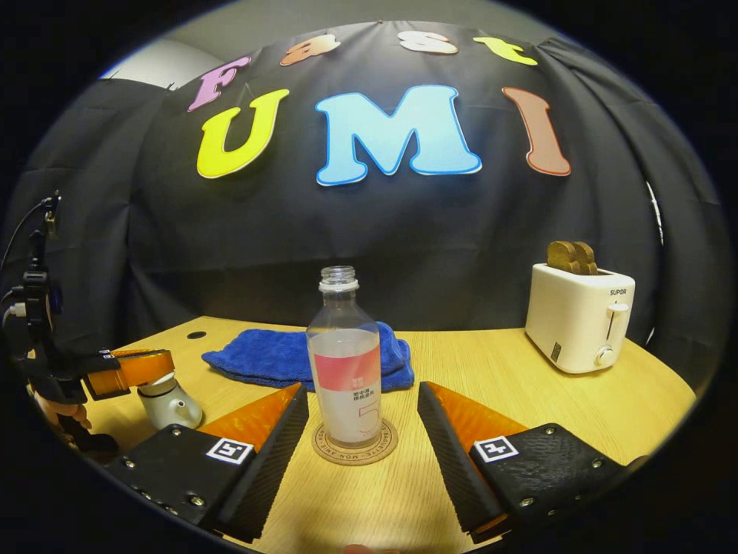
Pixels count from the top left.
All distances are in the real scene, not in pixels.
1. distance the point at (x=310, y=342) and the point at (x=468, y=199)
Looks like 0.423m.
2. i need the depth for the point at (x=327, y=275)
Looks like 0.176m.
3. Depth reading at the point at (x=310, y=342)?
It's about 0.172m away.
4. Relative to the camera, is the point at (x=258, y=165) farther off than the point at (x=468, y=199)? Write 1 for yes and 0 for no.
1
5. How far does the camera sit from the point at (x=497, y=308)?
Roughly 0.463m from the viewpoint.
